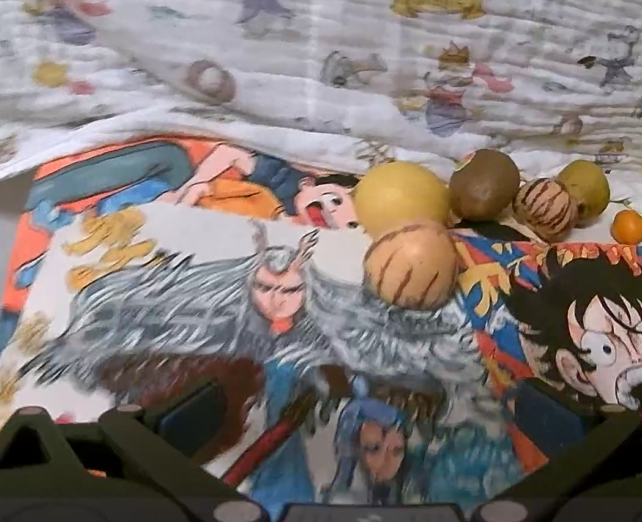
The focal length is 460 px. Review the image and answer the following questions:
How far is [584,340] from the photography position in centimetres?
25.3

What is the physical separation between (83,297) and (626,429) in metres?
0.236

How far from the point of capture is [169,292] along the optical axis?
232 mm

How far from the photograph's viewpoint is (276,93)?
311mm

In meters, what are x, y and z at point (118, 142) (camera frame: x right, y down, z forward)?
(-0.148, -0.085, 0.298)

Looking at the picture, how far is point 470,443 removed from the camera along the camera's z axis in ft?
0.641

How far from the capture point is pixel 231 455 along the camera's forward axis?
0.170 m

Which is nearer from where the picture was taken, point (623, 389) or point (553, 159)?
point (623, 389)

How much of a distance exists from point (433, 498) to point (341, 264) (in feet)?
0.491

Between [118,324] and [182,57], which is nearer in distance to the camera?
[118,324]

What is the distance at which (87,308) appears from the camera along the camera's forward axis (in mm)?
212

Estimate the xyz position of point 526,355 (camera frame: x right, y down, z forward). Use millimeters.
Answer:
(118, 55, 239)

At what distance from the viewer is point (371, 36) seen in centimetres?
28.8

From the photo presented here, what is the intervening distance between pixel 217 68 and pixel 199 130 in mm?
46

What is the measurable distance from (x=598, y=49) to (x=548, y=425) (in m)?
0.349

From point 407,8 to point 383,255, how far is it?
0.585 feet

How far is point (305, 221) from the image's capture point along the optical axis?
0.299m

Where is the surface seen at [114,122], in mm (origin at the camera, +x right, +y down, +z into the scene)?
(-154, -101, 298)

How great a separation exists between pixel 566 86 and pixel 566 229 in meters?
0.131

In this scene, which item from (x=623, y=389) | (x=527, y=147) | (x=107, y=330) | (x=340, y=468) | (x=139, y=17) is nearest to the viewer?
(x=340, y=468)

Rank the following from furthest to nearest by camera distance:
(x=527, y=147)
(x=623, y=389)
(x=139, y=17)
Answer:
(x=527, y=147) > (x=139, y=17) > (x=623, y=389)

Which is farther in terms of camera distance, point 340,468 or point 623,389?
point 623,389

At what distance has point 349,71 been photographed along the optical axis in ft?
1.003
